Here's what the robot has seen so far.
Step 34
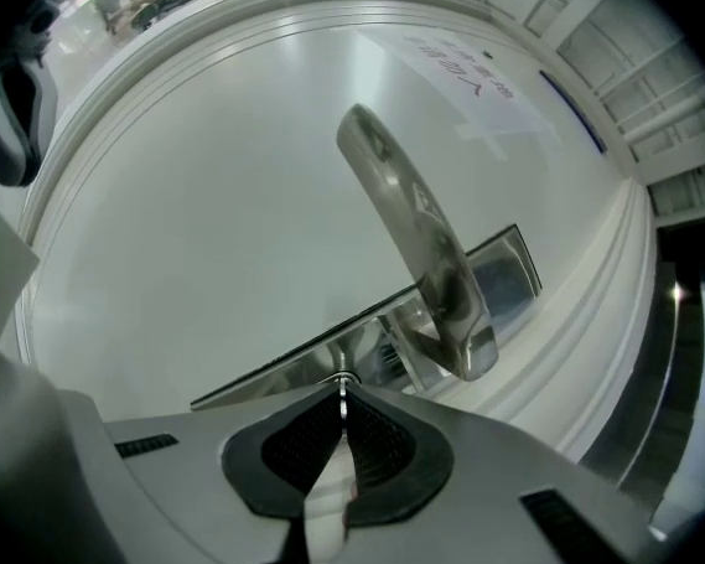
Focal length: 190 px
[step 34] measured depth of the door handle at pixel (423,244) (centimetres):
6.9
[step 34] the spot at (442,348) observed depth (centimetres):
8.5
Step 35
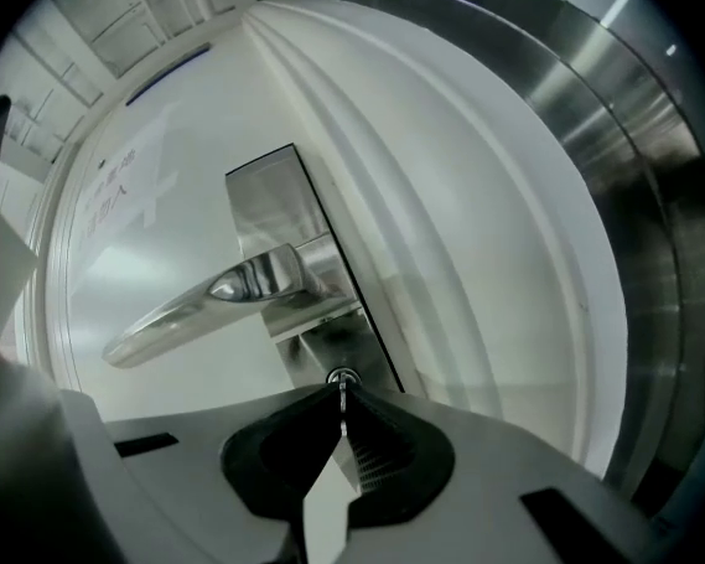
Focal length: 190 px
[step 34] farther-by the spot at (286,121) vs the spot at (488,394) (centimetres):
4.5
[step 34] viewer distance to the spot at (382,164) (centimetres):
6.8
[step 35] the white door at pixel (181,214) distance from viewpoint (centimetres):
13.7
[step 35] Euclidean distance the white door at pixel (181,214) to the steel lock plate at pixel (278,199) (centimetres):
11.0
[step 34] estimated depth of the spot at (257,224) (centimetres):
13.3
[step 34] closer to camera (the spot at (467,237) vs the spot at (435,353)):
spot at (435,353)
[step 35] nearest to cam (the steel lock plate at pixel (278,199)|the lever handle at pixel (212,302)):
lever handle
